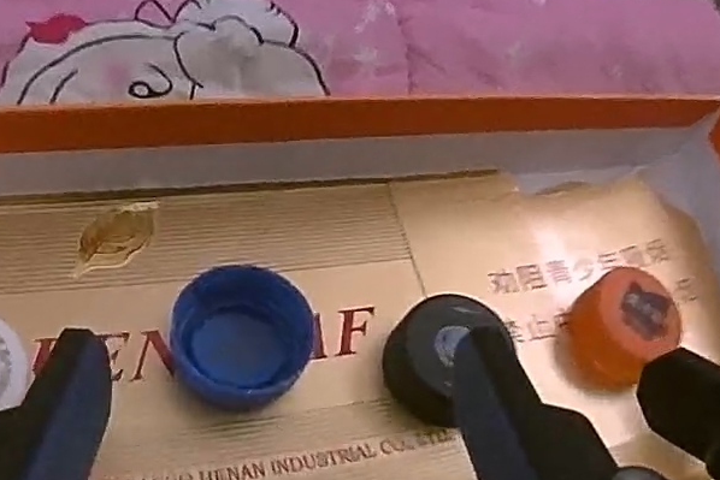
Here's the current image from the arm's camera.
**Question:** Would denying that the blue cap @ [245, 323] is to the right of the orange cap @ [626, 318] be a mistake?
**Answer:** no

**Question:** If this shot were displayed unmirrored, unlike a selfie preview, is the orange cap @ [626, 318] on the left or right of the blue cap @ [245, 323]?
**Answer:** right

